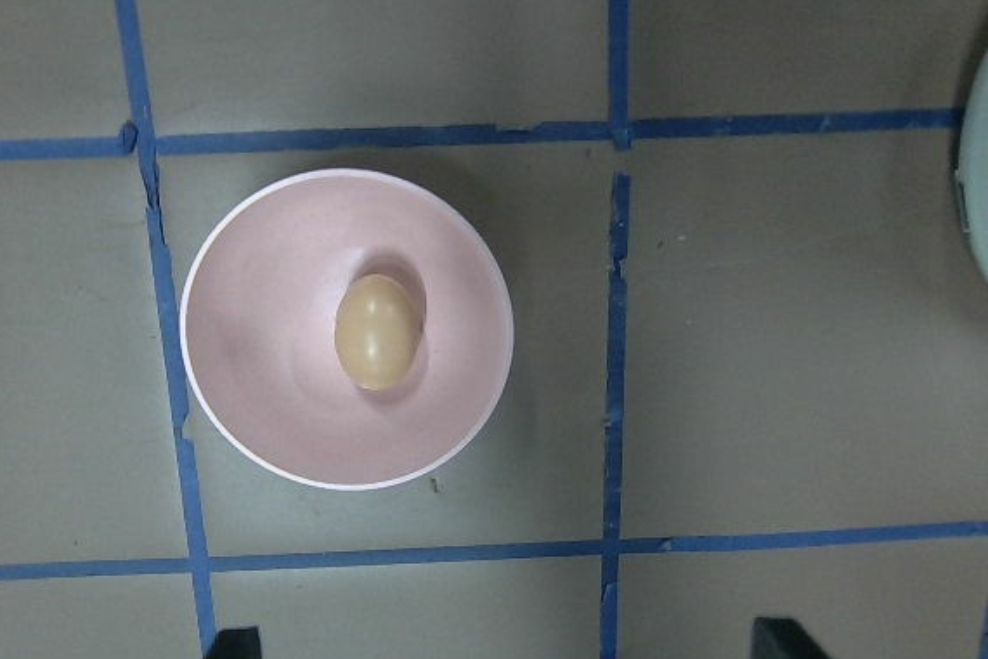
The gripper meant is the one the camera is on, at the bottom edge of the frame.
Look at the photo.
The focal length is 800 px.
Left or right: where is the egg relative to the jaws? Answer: Left
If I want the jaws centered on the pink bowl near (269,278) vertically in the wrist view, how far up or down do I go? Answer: Up 7.1 cm
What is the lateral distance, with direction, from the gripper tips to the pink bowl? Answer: Left 9.9 cm
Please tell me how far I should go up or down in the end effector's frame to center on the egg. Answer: Up 4.5 cm
